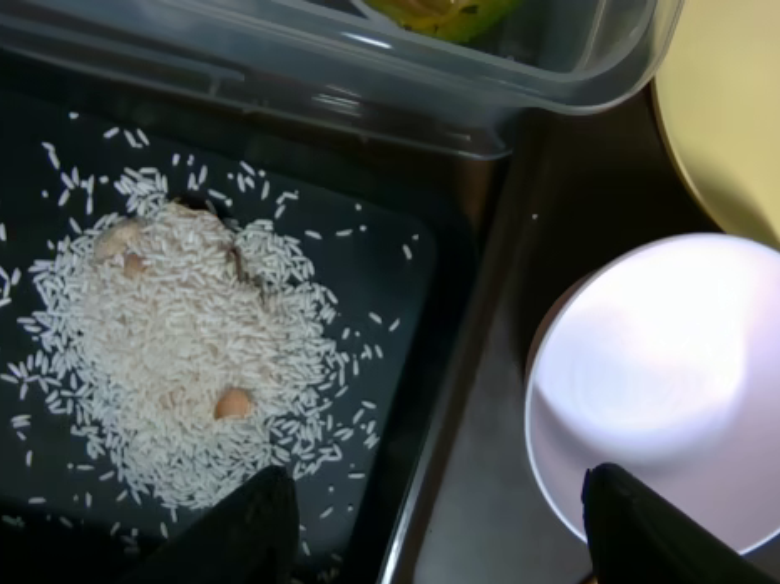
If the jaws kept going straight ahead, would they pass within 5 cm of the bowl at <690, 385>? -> Nope.
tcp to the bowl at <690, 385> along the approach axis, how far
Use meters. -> Around 0.123 m to go.
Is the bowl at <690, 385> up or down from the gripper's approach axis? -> Shift down.
